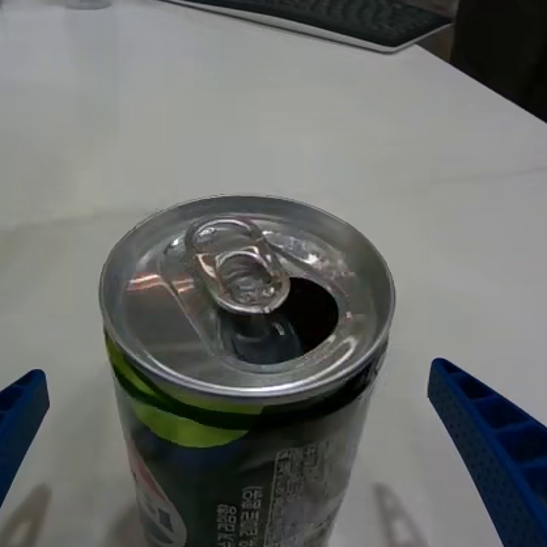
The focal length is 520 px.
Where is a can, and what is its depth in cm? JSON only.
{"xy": [249, 399], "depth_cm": 7.6}
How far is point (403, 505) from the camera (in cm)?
16.0
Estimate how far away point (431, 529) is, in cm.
15.4
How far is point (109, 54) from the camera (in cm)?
50.0
